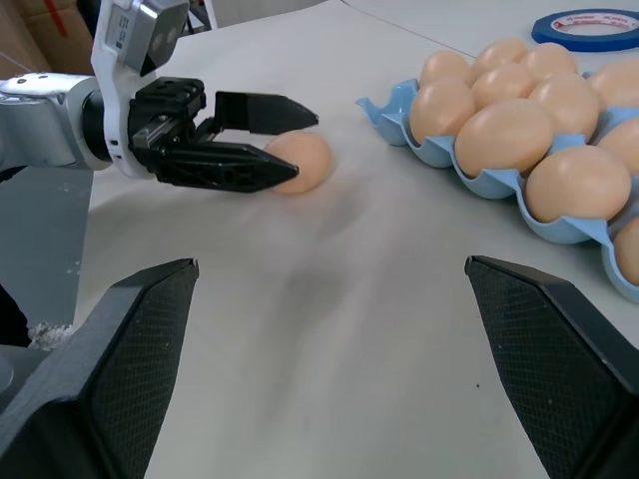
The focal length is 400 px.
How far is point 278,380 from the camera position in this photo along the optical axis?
17.4cm

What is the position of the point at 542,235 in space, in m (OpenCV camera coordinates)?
(0.116, -0.002, 0.198)

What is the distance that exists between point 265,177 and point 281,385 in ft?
0.38

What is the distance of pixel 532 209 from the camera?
19.5cm

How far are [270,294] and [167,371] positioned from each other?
5.28 inches

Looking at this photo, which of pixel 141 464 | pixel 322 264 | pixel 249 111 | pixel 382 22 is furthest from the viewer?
pixel 382 22

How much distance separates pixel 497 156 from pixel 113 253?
0.807 ft

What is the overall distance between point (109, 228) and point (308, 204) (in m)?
0.15

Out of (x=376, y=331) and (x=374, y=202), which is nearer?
(x=376, y=331)

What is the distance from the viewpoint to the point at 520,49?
0.956ft

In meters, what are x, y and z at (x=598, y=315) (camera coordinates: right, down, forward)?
(0.049, 0.013, 0.067)

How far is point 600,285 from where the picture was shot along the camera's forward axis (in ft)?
0.62

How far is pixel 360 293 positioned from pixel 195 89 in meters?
0.17

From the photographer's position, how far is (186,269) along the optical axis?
0.10m

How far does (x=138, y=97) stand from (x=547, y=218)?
233 mm

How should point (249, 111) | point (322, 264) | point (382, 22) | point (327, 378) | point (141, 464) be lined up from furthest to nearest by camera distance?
point (382, 22) → point (249, 111) → point (322, 264) → point (327, 378) → point (141, 464)

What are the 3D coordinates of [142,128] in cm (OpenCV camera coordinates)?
(-10.0, -6.5, 22.9)

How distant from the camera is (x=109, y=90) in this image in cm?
22.1

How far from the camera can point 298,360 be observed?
0.590ft

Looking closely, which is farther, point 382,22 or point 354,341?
point 382,22

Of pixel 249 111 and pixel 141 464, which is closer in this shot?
pixel 141 464

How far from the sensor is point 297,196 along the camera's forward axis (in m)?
0.28

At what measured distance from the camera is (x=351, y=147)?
317 millimetres
